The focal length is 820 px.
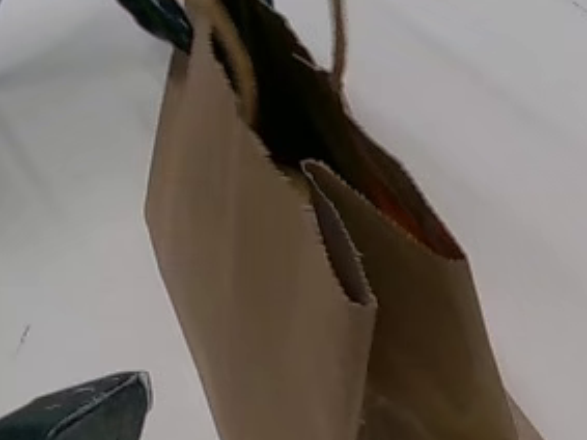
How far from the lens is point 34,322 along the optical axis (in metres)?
0.341

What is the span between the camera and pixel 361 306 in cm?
14.2

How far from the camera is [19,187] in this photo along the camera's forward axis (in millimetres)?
392

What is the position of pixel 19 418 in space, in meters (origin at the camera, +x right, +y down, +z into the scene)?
(-0.027, 0.020, 0.081)

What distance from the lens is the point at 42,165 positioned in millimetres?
400

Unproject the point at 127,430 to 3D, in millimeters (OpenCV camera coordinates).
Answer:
(-20, 25, 97)

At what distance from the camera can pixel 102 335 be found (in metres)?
0.330

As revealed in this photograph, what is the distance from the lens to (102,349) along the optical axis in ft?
1.066

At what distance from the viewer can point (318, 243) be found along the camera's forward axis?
0.151 meters

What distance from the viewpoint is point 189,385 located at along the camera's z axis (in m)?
0.308

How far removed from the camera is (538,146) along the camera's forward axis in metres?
0.382
